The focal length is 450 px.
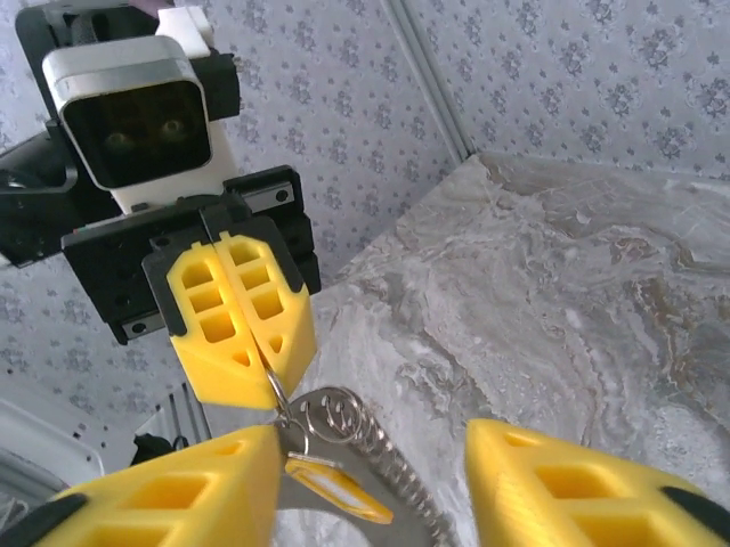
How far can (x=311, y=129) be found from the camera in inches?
31.81

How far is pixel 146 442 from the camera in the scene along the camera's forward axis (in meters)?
0.510

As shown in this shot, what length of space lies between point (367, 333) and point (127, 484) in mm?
610

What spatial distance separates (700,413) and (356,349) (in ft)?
1.356

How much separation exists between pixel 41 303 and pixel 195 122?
70.4cm

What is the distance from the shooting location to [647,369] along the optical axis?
16.69 inches

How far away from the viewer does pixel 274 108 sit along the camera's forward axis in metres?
0.767

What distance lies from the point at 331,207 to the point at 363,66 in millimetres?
267

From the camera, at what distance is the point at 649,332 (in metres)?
0.450

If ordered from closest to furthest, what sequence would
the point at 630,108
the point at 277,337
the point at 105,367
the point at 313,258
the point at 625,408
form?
the point at 277,337, the point at 313,258, the point at 625,408, the point at 630,108, the point at 105,367

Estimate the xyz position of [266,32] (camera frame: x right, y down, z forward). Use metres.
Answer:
(-0.164, -0.396, 0.724)

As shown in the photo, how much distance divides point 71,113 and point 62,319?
2.350 feet

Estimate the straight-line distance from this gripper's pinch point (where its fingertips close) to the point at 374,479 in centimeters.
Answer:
7.5

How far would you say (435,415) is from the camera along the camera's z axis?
507 mm

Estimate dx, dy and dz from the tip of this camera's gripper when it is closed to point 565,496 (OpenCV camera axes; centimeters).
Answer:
(3.2, 0.1, -2.0)

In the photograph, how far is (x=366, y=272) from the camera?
79.2cm

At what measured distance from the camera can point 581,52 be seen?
1.968 ft

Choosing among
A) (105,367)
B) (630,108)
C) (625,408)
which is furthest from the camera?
(105,367)

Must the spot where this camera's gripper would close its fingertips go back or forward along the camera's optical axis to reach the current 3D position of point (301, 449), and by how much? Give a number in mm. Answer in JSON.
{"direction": "forward", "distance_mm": 54}

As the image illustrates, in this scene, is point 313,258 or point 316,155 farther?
point 316,155

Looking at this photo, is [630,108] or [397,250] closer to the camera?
[630,108]

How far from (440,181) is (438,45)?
25.1cm

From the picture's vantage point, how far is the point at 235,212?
0.597 feet

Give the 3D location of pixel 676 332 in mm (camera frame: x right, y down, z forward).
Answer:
(307, 58, 436)

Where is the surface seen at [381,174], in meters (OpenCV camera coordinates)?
(0.030, -0.201, 0.903)

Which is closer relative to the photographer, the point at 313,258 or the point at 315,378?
the point at 313,258

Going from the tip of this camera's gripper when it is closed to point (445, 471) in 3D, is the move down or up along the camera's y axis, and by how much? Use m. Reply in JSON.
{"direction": "down", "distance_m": 0.166}
